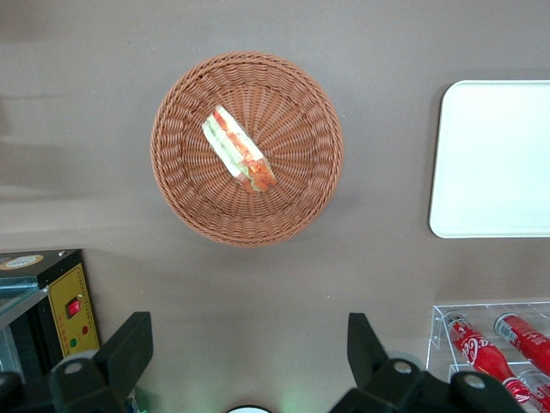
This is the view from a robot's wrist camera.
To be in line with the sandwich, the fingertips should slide 0.037 m to the left.
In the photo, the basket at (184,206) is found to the left of the gripper.
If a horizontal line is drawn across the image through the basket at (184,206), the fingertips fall below it.
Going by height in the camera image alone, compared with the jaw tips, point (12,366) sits lower.
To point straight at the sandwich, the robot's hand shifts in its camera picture up.
